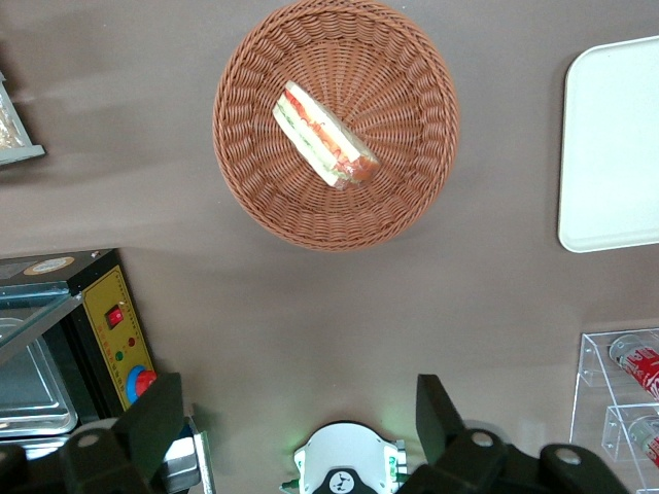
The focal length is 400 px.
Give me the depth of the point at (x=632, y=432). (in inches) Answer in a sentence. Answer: The point at (x=632, y=432) appears at a camera distance of 23.1 in.
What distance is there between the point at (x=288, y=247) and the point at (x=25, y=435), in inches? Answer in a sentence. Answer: The distance from the point at (x=288, y=247) to the point at (x=25, y=435) is 18.5 in.
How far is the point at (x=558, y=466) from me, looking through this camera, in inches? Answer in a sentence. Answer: Seen from the camera, the point at (x=558, y=466) lies at a depth of 3.6 in.
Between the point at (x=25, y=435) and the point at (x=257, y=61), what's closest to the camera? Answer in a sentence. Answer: In the comparison between the point at (x=25, y=435) and the point at (x=257, y=61), the closer to the camera is the point at (x=257, y=61).
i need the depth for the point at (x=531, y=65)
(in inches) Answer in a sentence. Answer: The camera sees the point at (x=531, y=65) at a depth of 19.2 in.
